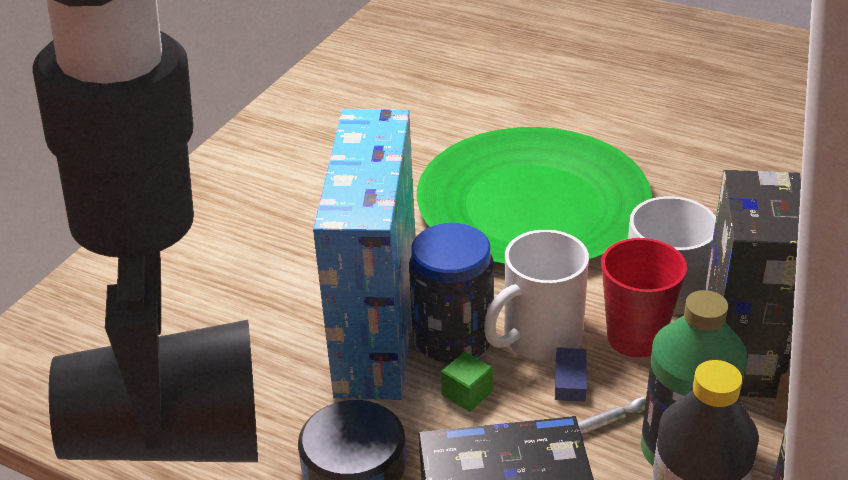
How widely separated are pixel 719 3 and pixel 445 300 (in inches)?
57.24

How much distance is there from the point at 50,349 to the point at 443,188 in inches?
16.57

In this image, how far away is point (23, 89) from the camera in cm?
303.0

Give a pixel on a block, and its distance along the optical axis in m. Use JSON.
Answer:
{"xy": [570, 374], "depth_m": 0.982}

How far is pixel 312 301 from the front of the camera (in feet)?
3.574

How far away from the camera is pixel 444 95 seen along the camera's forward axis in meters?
1.370

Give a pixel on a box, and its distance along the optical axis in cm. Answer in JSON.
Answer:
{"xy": [758, 269], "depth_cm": 88.8}

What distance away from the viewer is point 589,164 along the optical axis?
123.1 cm

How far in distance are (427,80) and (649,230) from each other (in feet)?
1.367

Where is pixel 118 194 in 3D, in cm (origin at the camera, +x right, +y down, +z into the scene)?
(-13.8, -2.1, 52.0)

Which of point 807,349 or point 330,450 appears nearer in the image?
point 807,349

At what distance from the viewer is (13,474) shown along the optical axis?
6.580 feet

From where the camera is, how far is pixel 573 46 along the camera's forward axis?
4.760 ft

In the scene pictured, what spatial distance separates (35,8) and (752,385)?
2.925 metres

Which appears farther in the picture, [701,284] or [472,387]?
[701,284]

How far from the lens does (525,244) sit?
101.7cm

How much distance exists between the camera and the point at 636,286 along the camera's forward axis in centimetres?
103.2

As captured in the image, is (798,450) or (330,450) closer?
(798,450)

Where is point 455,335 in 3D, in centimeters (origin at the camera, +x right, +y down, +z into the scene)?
(2.7, 8.2, 99.1)
